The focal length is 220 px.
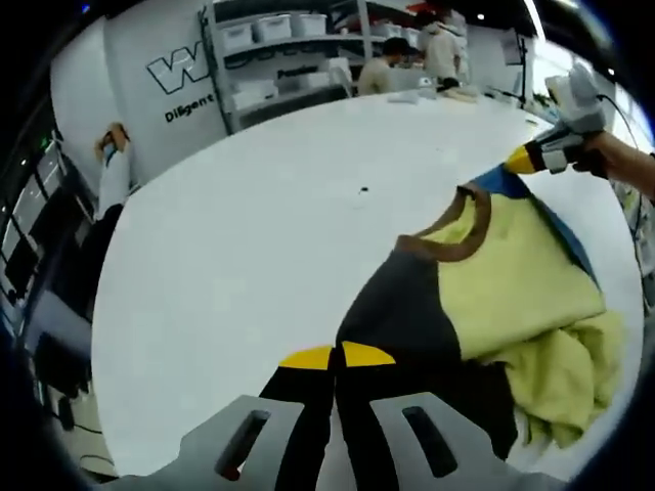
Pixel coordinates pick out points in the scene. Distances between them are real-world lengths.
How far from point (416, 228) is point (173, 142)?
2362 millimetres

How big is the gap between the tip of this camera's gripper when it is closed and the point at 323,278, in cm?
7.0

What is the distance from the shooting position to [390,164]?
32.0cm

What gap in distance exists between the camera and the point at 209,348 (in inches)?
5.99

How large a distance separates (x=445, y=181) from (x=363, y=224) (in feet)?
0.502

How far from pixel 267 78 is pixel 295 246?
8.075 feet

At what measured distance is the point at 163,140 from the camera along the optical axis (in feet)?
4.811

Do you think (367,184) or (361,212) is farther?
(367,184)

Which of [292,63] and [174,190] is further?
[292,63]

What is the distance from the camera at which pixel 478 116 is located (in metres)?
0.569

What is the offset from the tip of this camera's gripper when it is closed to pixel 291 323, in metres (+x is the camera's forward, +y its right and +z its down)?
(0.040, -0.030, 0.012)

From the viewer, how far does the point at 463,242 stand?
0.174 metres

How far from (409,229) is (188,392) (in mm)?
265

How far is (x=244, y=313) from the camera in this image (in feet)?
0.571

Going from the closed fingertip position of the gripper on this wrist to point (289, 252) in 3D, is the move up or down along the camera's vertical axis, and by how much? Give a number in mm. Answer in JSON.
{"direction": "up", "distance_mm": 43}

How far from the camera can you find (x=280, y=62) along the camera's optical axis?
1.729 m

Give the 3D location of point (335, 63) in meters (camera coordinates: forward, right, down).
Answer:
(1.603, 0.032, -1.798)

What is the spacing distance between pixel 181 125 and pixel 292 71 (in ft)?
4.418

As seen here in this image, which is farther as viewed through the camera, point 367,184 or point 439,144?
point 439,144

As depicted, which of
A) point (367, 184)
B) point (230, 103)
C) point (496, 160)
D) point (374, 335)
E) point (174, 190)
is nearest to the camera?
point (374, 335)

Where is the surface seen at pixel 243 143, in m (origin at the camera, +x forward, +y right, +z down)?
(0.513, -0.243, -0.277)

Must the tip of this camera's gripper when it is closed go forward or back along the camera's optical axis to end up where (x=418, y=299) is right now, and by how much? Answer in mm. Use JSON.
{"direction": "forward", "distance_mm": 20}

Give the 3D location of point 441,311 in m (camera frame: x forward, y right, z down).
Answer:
(0.135, 0.077, 0.047)

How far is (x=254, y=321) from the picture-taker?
0.168 meters

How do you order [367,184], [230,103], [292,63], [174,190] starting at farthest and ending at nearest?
1. [292,63]
2. [230,103]
3. [174,190]
4. [367,184]

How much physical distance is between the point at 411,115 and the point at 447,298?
0.600m

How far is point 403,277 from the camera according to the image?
0.158 meters
